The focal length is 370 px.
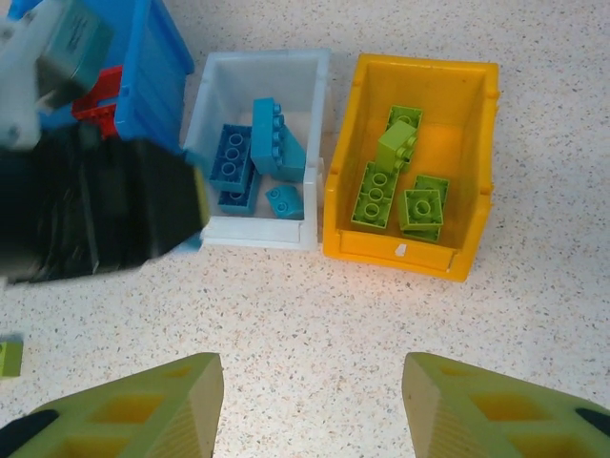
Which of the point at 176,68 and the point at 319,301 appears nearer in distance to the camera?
the point at 319,301

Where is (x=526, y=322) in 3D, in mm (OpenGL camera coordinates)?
(183, -74, -307)

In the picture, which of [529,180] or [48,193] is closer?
[48,193]

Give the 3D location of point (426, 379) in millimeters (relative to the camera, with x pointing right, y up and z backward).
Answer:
(25, -30, -76)

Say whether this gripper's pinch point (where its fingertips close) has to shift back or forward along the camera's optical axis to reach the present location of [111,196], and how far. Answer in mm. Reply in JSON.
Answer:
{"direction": "forward", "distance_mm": 58}

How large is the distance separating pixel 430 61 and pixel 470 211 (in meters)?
0.138

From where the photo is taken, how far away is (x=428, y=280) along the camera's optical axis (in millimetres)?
332

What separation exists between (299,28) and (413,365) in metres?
0.481

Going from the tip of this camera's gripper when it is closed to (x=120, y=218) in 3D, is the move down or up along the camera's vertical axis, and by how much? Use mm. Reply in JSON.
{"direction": "up", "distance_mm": 41}

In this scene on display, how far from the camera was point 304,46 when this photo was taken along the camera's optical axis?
455mm

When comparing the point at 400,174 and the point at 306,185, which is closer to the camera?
the point at 306,185

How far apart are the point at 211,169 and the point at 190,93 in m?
0.155

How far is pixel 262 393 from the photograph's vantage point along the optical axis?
31.7 centimetres

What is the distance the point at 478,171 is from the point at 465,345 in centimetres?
14.3

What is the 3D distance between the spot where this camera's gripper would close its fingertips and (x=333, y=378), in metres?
0.238

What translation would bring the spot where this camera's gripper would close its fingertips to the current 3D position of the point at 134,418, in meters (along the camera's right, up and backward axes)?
(-0.034, -0.001, 0.022)

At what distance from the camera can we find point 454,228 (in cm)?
32.8

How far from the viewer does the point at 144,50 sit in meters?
0.353

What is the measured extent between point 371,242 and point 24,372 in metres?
0.350

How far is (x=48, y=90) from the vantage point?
0.174 meters

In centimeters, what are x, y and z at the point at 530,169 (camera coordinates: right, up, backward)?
(21.5, 6.1, -35.5)

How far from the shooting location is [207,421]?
0.266ft

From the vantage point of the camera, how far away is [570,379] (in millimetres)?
288

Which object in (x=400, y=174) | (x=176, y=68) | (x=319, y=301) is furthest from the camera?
(x=176, y=68)

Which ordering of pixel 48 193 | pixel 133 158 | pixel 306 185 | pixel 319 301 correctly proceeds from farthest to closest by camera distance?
pixel 319 301, pixel 306 185, pixel 133 158, pixel 48 193

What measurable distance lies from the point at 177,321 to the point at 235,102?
23.6 centimetres

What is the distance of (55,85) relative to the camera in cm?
17.3
